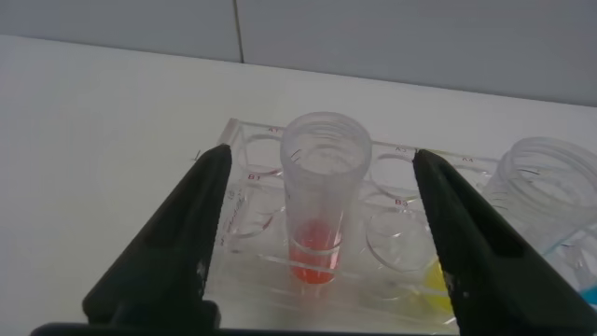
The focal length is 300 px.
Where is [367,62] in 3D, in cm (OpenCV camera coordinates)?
(7.8, -11.9, 32.9)

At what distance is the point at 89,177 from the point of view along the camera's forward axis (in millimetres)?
247

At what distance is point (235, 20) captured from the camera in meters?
0.326

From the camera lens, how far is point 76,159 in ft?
0.853

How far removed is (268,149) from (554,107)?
0.300 metres

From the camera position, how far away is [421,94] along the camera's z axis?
12.78 inches

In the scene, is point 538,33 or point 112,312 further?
point 538,33

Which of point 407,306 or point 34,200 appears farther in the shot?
point 34,200

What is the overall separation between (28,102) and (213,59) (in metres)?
0.197

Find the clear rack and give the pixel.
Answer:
(256, 173)

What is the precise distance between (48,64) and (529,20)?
515 mm

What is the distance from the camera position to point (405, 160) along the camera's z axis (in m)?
0.262

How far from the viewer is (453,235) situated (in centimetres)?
8.8

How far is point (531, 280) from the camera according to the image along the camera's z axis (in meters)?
0.068

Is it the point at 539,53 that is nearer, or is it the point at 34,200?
the point at 34,200

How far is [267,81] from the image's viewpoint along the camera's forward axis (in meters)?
0.338

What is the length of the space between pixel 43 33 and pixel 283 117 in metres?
0.353

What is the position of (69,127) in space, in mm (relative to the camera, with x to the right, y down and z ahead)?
(-217, -42, 287)
